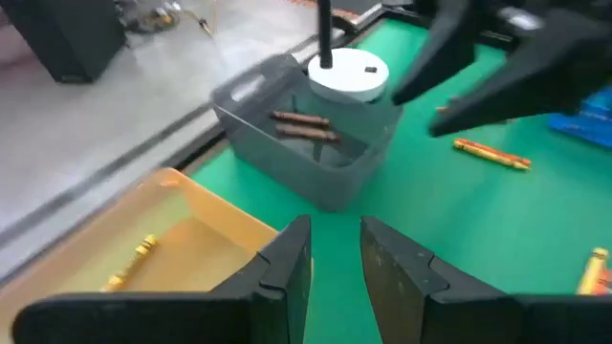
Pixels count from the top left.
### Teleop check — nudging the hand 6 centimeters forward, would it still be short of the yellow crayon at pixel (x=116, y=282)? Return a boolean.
True

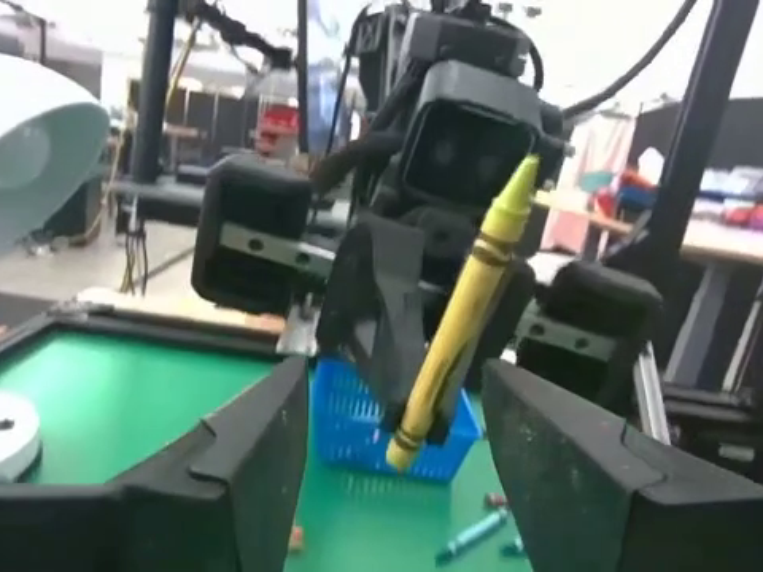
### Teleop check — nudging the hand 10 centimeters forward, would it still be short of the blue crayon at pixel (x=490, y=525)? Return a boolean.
True

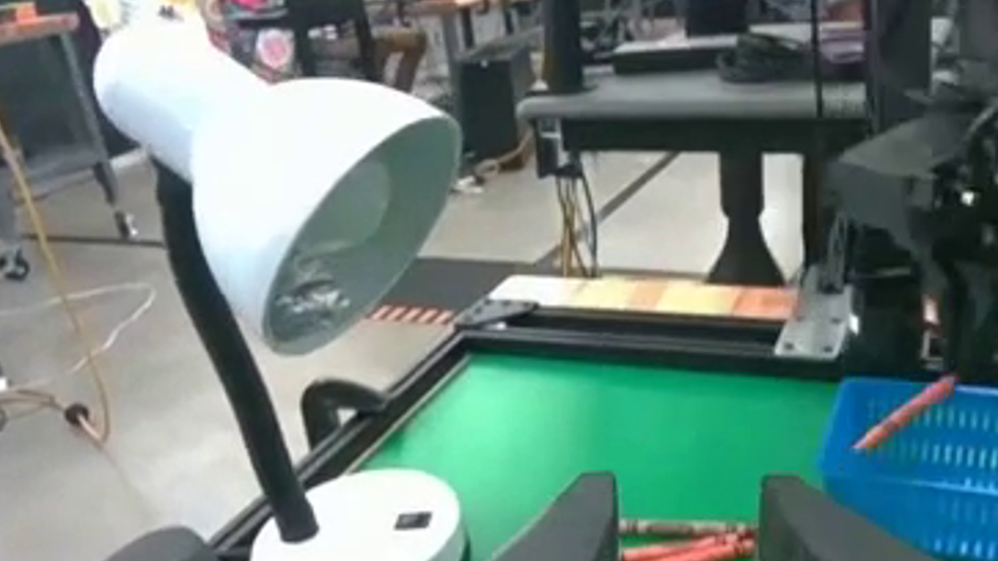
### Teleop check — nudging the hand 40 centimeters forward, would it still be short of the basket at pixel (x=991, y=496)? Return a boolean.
False

